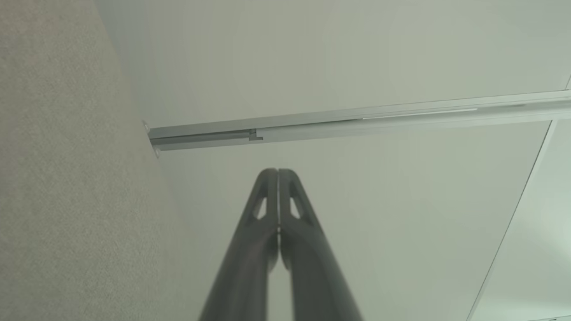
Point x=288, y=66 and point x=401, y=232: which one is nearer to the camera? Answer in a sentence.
Depth-wise, of point x=288, y=66 and point x=401, y=232, the nearer is point x=288, y=66.
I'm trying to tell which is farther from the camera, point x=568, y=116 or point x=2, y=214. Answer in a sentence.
Of point x=568, y=116 and point x=2, y=214, the one sitting further away is point x=568, y=116.
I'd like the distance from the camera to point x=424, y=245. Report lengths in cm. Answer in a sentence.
The distance between the lens and point x=424, y=245 is 89.4 cm.
